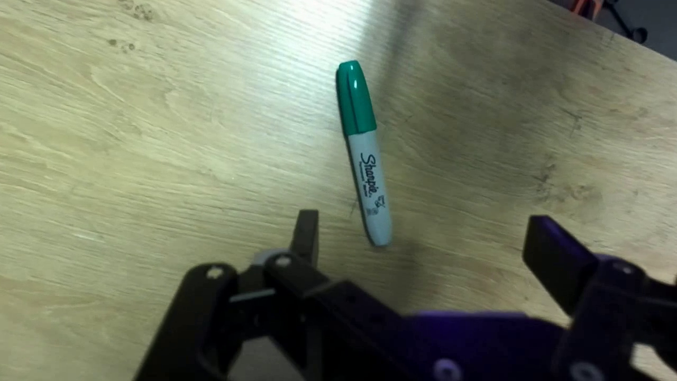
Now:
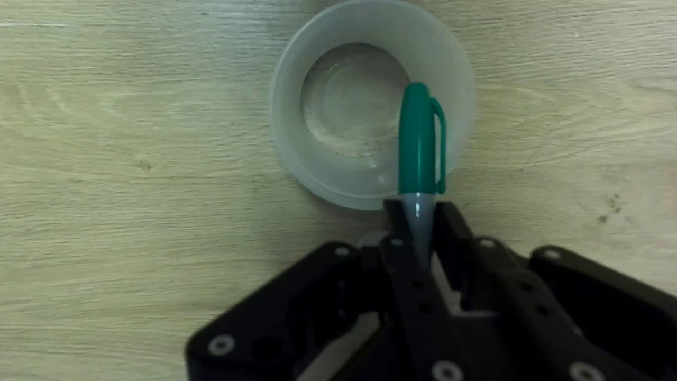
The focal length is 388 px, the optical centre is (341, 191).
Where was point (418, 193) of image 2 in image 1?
moved
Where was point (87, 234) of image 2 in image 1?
out of view
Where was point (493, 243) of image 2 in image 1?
on the gripper
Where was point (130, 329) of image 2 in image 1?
out of view
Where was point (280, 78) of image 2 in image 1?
out of view
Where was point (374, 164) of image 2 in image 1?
out of view
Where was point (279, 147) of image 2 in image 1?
out of view
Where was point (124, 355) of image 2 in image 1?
out of view
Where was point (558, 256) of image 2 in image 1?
on the gripper
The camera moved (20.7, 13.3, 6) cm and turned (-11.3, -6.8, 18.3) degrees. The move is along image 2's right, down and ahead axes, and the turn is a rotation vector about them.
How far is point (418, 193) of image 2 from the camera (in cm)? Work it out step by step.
Match in image 1: it moved, so can't triangulate
Depth by eye ~ 16.4 cm
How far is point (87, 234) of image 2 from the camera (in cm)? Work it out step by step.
Match in image 1: out of view, so can't triangulate
Depth by eye ~ 30.2 cm
